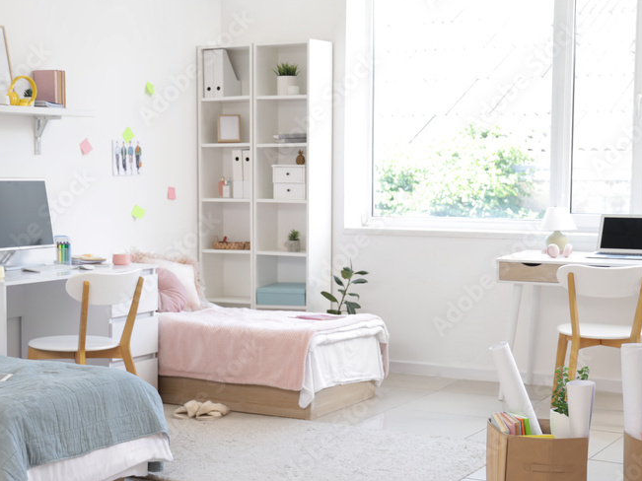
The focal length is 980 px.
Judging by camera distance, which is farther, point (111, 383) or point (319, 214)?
point (319, 214)

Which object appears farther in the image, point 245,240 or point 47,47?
point 245,240

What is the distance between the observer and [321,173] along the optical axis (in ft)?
19.2

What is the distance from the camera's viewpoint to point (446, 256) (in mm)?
5696

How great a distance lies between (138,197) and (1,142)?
1081 millimetres

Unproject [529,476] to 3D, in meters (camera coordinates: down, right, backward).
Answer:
(0.77, 0.68, -3.21)

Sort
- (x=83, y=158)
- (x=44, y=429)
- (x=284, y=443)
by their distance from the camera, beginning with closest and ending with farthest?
(x=44, y=429) < (x=284, y=443) < (x=83, y=158)

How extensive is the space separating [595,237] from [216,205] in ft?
7.46

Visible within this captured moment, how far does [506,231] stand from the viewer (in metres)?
5.61

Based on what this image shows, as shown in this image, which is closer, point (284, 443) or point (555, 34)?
point (284, 443)

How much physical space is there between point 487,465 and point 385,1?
345 cm

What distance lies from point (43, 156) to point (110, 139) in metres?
0.53

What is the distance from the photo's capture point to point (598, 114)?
18.1 feet

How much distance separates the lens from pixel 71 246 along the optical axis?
4986 millimetres

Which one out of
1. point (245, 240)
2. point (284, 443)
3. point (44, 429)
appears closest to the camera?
point (44, 429)

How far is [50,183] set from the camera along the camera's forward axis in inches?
190

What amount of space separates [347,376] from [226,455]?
1129 millimetres

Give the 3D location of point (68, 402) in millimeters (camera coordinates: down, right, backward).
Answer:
(532, -826, -3146)

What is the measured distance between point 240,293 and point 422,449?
2.40 meters

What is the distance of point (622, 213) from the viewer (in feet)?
18.0

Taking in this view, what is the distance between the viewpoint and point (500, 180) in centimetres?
578

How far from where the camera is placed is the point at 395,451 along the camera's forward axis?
13.1 feet

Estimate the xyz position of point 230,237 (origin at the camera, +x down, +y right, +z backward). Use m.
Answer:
(-0.02, -0.58, -6.20)
